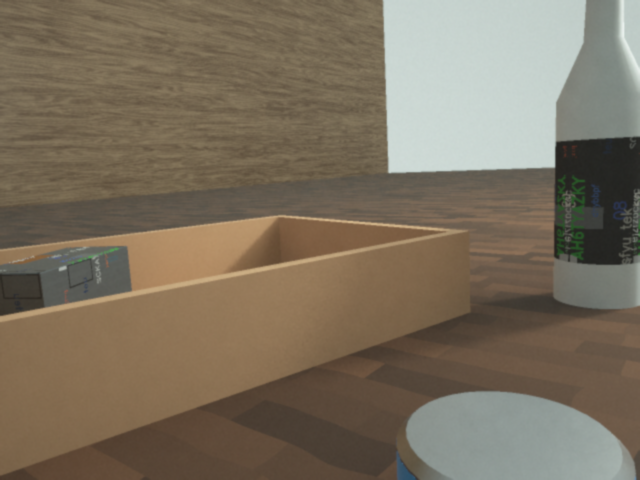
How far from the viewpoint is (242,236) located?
0.657 metres

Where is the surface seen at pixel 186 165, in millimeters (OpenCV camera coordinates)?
(-884, -493, 3487)

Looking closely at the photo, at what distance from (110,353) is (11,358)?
4.7 centimetres

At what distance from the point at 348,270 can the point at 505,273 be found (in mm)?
316

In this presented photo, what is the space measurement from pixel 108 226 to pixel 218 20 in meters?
2.659

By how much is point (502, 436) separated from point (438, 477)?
37 mm

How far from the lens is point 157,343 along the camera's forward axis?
0.299m

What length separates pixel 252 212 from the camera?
1.633 meters

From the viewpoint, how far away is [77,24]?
2874 mm

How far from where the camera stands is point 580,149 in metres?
0.462

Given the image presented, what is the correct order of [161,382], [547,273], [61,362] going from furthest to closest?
[547,273] → [161,382] → [61,362]

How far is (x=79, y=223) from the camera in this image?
1565mm

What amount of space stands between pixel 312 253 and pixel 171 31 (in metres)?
3.161

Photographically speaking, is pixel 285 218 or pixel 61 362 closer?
pixel 61 362

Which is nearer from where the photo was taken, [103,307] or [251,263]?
[103,307]

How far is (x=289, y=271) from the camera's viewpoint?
0.352m

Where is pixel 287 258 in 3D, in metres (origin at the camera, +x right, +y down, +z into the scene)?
(-0.042, 0.024, 0.684)

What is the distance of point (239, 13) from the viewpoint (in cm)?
378.4

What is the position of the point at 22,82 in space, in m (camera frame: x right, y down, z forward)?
(-1.508, -0.798, 2.670)

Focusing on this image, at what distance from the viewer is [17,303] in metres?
0.384

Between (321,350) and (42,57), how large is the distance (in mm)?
2956

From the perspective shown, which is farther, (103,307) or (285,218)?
(285,218)

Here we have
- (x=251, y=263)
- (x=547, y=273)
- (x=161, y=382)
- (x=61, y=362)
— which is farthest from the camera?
(x=251, y=263)
